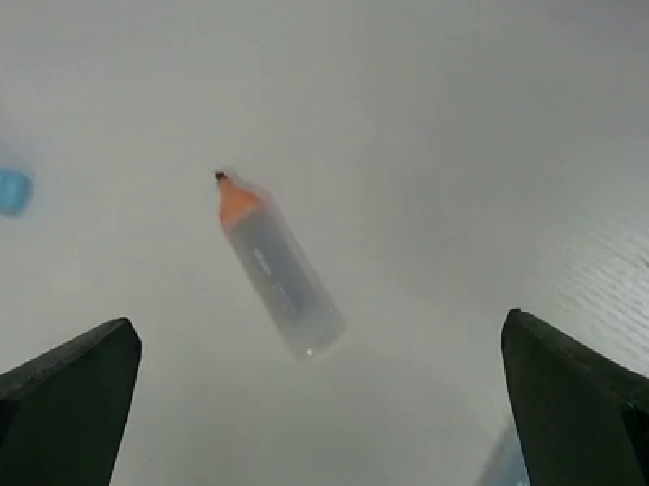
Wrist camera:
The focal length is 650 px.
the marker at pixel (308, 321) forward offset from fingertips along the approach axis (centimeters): 8
